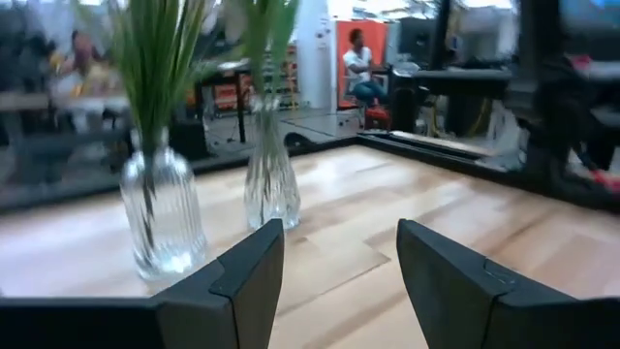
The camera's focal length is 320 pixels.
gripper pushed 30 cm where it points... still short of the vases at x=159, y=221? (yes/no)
no
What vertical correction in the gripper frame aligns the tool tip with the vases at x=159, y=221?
Go 7.5 cm down.
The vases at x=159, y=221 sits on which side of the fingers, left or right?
From what I can see, left.
